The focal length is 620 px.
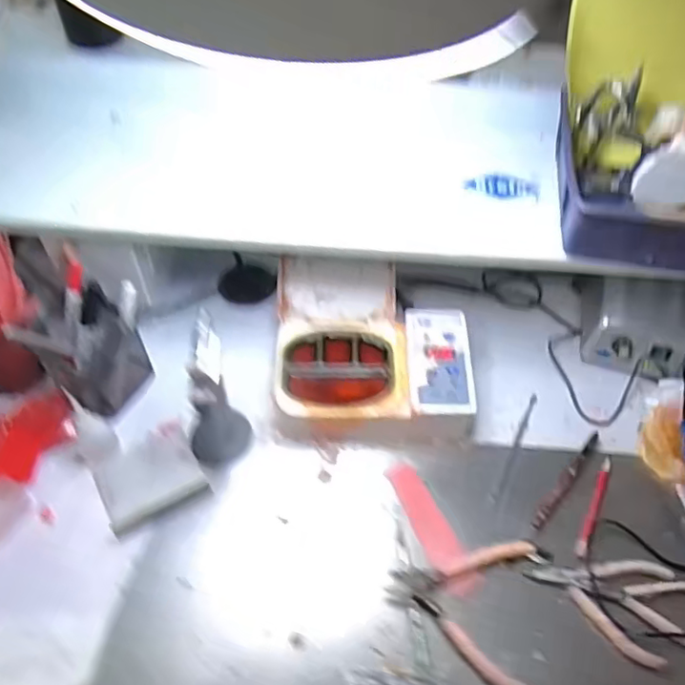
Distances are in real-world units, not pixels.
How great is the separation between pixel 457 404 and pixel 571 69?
33.1 centimetres

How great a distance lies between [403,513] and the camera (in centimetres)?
58.9

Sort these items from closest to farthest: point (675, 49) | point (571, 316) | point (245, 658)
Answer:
point (245, 658)
point (675, 49)
point (571, 316)

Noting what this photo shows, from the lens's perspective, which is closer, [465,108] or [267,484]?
[267,484]

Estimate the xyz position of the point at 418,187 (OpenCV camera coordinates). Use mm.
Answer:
(88, -179, 715)

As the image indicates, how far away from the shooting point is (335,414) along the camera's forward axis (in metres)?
0.581

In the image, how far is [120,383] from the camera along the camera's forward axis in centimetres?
61.1

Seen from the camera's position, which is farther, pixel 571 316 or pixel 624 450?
pixel 571 316

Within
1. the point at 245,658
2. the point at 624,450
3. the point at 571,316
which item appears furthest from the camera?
the point at 571,316

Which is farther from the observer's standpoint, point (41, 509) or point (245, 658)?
point (41, 509)

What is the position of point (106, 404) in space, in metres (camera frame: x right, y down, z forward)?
(-0.242, 0.063, 0.635)

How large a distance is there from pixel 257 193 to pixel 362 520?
36.2cm

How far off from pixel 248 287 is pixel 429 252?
0.217 metres

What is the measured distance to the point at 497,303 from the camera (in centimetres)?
72.5

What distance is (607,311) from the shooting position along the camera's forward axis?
0.665 m

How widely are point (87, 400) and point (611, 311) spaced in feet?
1.814

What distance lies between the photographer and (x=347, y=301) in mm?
675

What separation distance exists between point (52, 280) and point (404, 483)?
43.0 cm

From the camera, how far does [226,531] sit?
1.837 ft

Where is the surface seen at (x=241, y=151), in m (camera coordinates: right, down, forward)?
(-0.109, -0.208, 0.672)

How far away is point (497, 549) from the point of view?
0.548 metres

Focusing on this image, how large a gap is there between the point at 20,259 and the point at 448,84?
19.38 inches

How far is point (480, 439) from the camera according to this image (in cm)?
62.6
